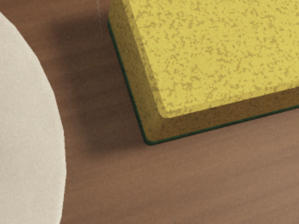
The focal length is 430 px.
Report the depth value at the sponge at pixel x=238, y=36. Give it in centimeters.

Looking through the camera, the sponge at pixel x=238, y=36 is about 17.4 centimeters away.

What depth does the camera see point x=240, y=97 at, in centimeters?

In this image, the depth of point x=240, y=97 is roughly 16.6 centimeters.

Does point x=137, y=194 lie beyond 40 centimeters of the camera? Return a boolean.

False

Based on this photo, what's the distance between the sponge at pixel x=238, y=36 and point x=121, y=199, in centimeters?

The actual distance between the sponge at pixel x=238, y=36 and point x=121, y=199 is close to 8.1 centimeters.

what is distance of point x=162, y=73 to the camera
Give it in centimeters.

In this image, the depth of point x=162, y=73 is roughly 16.2 centimeters.

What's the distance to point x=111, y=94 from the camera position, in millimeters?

Measured from the camera, point x=111, y=94 is 199 millimeters away.

